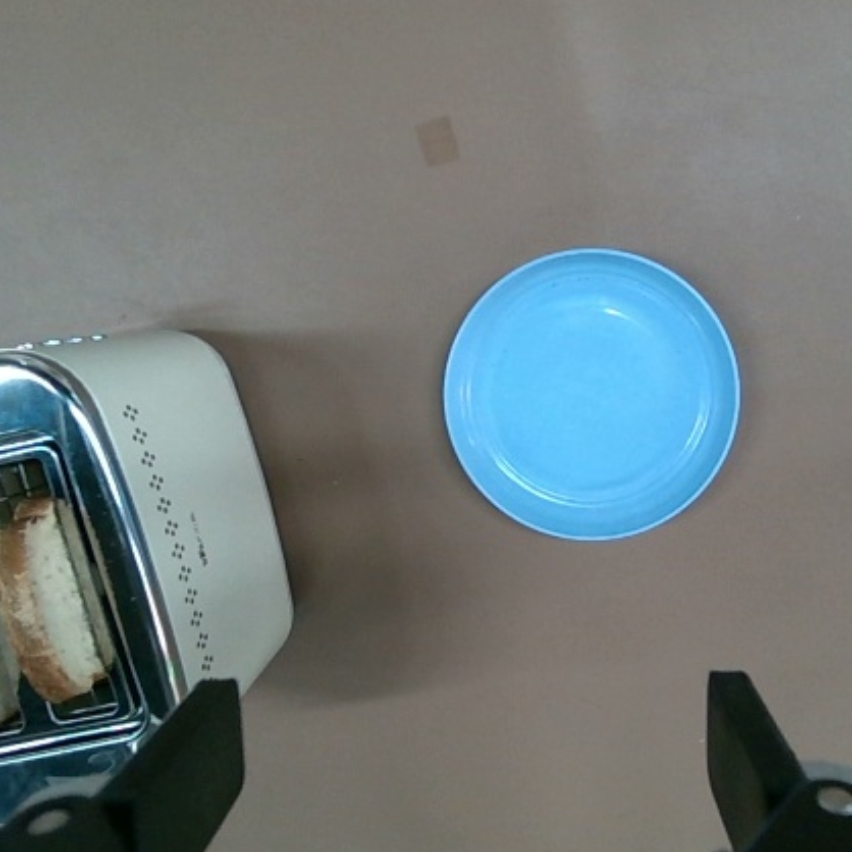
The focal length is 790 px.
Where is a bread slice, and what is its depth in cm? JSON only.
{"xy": [49, 604], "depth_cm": 36.9}
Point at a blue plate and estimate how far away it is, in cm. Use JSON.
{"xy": [594, 380], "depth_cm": 54.5}
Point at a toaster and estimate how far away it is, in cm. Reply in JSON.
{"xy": [123, 427], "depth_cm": 41.0}
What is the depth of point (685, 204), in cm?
53.2
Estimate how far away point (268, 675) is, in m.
0.59
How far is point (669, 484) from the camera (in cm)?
54.5
